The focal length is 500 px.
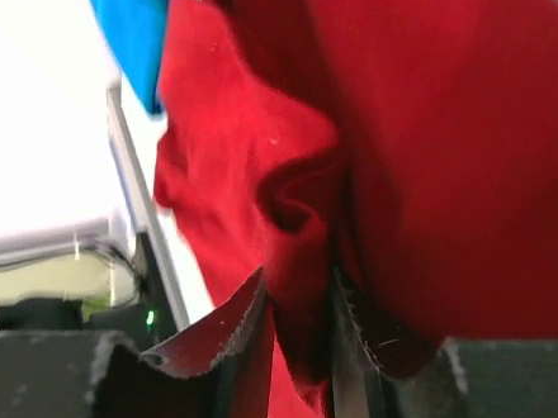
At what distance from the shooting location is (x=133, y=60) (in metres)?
0.32

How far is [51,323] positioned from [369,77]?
0.37 m

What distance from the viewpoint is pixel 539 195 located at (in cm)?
11.5

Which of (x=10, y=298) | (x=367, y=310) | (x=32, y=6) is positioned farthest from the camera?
(x=10, y=298)

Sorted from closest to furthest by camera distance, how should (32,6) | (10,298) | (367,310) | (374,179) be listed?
1. (367,310)
2. (374,179)
3. (32,6)
4. (10,298)

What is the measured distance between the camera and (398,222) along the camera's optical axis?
0.15 metres

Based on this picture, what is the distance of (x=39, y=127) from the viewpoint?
2.055 ft

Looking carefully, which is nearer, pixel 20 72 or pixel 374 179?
pixel 374 179

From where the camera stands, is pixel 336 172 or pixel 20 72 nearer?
pixel 336 172

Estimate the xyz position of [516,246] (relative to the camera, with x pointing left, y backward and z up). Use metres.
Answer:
(-0.060, -0.121, -0.010)

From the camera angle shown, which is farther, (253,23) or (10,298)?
(10,298)

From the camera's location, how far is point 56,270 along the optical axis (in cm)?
79.0

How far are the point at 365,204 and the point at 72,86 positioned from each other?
1.744 feet

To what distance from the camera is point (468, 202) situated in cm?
13.0

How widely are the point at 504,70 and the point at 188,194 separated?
206mm

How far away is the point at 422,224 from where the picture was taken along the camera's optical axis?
0.472 feet

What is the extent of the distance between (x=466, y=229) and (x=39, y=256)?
2.446 ft

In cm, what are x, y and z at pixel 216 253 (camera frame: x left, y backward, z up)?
(3.5, -28.0, -2.6)

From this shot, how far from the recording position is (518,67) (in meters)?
0.11

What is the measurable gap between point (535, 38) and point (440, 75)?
0.094ft

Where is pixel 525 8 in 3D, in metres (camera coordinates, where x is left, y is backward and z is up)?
(-0.056, -0.107, 0.046)

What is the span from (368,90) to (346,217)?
0.143 ft

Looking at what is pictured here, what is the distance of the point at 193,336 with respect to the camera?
101 millimetres
